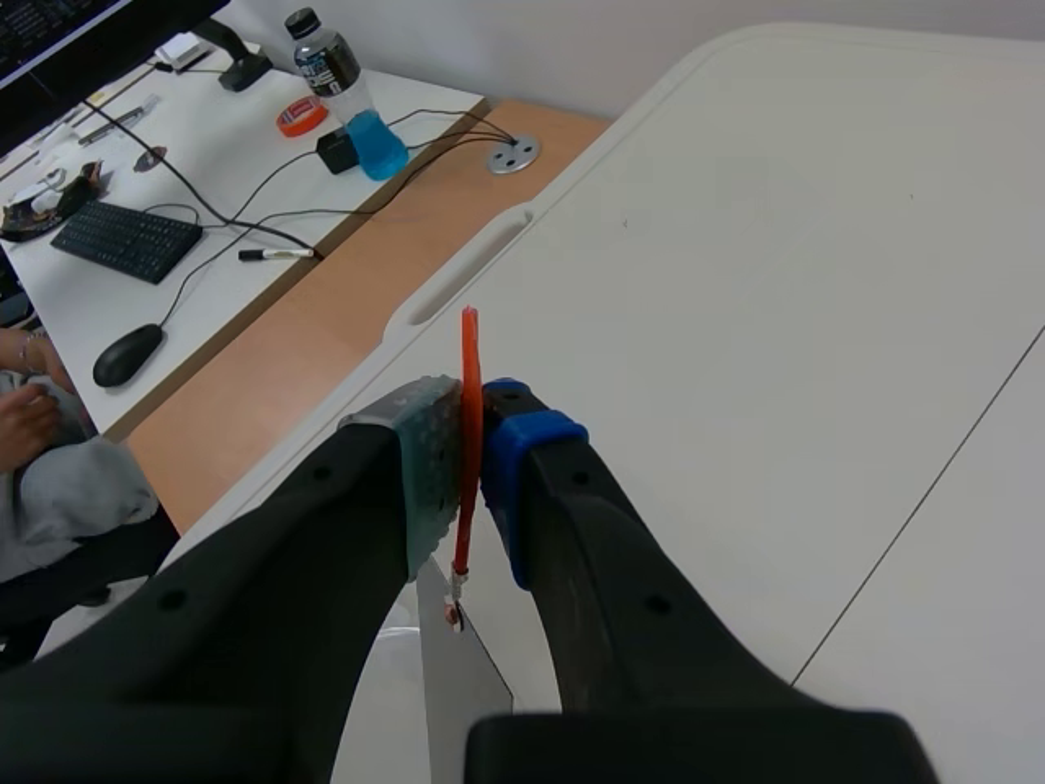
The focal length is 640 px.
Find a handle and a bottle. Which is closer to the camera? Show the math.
Handle: pixel (506, 227), depth ~ 41.5 cm
Bottle: pixel (324, 57), depth ~ 77.0 cm
Depths: 41.5 < 77.0
Answer: handle
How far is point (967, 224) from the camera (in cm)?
28.7
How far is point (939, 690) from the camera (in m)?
0.196
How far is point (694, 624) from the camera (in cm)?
6.3
